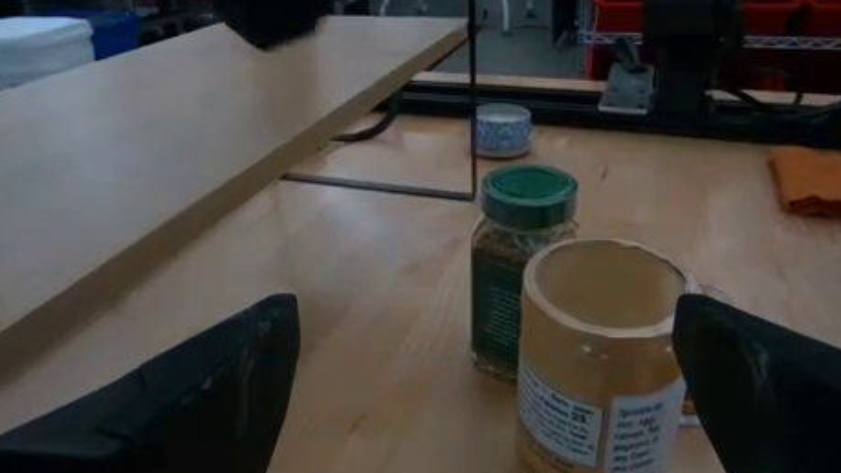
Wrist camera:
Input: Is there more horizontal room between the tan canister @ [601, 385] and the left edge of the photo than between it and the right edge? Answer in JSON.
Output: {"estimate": "yes"}
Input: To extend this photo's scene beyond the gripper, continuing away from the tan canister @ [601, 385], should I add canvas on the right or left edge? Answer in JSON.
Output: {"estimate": "left"}
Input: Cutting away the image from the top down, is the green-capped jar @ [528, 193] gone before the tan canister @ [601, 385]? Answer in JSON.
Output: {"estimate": "yes"}
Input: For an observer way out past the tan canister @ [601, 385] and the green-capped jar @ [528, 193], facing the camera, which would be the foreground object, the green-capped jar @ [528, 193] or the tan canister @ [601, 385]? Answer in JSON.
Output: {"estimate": "the green-capped jar"}
